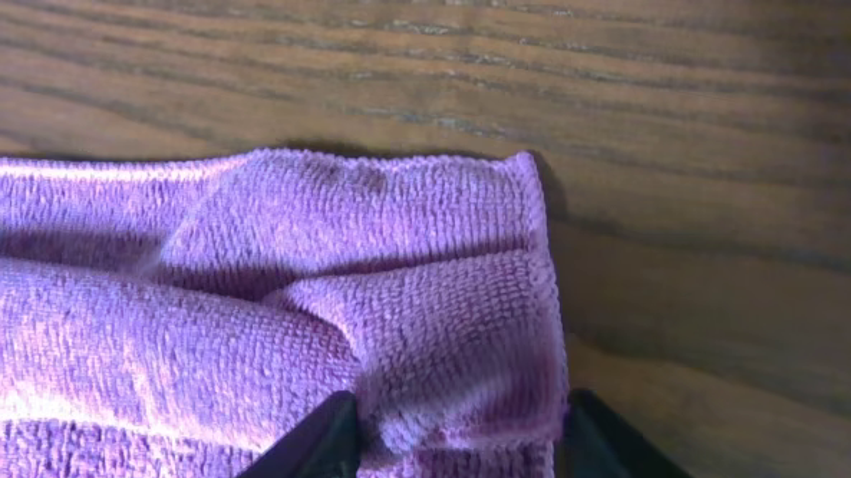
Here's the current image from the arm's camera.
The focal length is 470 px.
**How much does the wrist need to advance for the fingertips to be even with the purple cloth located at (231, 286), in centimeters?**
2.6 centimeters.

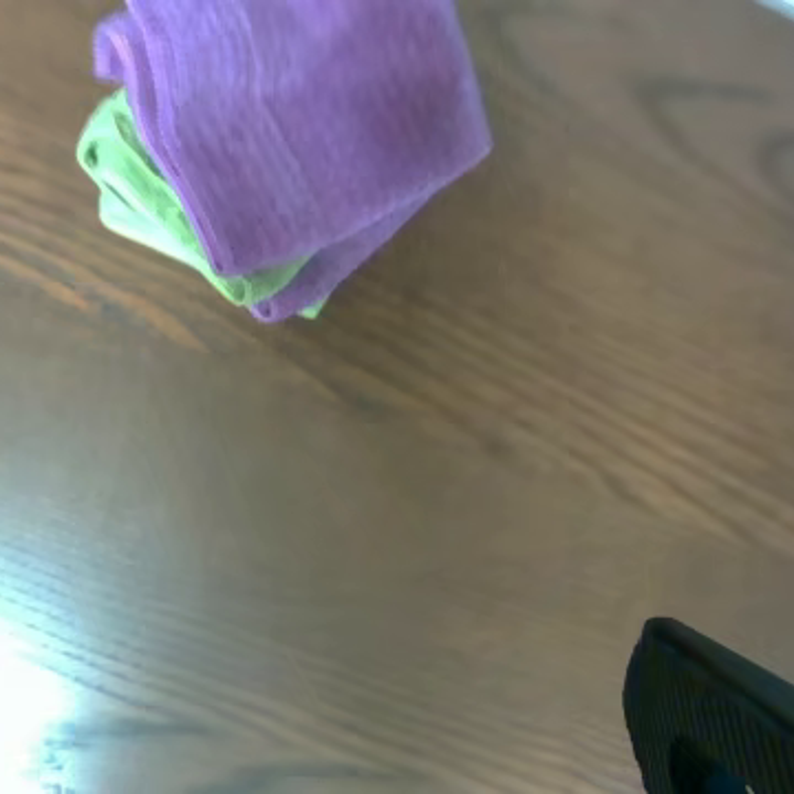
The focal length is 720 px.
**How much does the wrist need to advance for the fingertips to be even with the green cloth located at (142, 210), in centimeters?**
24.2 centimeters.

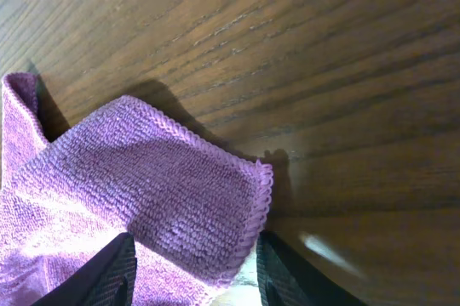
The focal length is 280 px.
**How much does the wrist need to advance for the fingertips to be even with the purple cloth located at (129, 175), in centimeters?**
1.5 centimeters.

